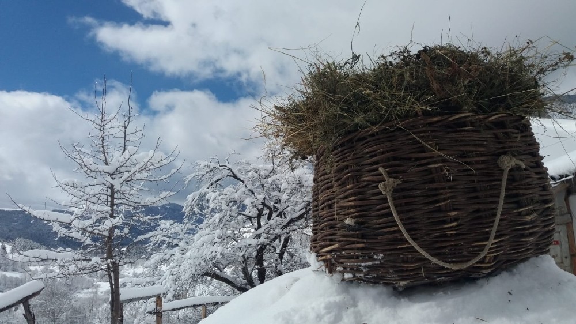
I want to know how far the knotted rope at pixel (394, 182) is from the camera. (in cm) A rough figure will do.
93
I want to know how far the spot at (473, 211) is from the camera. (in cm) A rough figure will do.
93
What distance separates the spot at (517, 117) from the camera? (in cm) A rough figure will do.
98
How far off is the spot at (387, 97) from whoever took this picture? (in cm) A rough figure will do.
95
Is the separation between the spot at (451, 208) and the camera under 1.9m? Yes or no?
Yes.
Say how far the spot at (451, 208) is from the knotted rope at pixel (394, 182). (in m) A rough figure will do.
0.14
